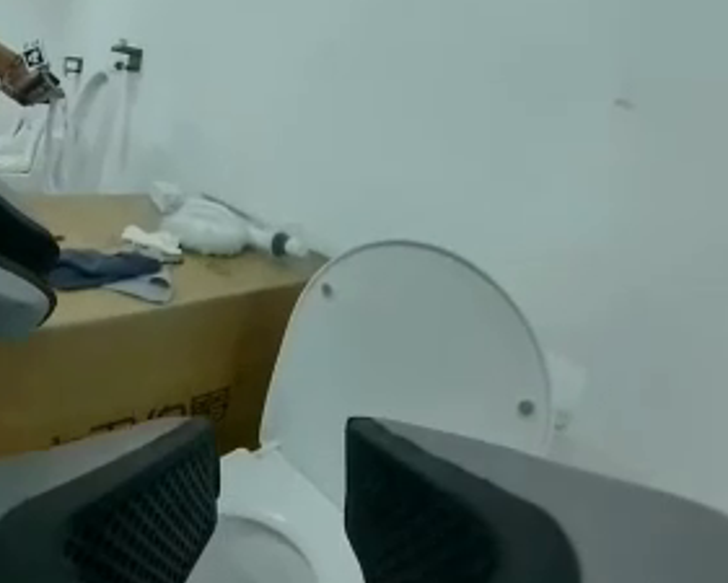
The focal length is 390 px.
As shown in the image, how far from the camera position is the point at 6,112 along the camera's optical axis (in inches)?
79.66

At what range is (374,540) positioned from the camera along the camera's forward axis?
4.08 inches

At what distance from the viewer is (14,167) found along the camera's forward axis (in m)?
1.474

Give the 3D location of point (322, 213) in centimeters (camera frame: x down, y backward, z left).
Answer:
(-16.2, -80.5, 8.4)

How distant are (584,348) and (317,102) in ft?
2.185

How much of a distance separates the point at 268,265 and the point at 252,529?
0.455m

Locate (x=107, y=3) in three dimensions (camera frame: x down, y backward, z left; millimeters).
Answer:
(-1548, -1477, 1334)

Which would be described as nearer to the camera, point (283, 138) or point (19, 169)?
point (283, 138)

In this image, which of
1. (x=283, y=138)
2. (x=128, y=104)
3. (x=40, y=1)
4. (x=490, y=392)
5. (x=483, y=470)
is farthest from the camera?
(x=40, y=1)

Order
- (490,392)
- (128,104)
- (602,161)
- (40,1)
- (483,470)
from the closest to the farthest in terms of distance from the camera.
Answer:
(483,470)
(490,392)
(602,161)
(128,104)
(40,1)

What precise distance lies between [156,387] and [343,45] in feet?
2.383

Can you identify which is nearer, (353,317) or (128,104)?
(353,317)

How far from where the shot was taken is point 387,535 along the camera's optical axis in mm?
98

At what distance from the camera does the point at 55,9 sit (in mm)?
1942

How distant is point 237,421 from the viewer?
0.723 metres

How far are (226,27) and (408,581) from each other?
1227 millimetres

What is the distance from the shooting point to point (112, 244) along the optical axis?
608 millimetres

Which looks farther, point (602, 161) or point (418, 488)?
point (602, 161)

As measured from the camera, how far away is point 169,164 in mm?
1177

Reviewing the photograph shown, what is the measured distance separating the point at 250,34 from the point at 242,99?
179 millimetres

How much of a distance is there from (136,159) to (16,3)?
2310mm

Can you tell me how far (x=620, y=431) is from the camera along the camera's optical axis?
0.530 m

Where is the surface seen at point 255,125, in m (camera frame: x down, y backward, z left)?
(-0.415, -0.897, 0.263)
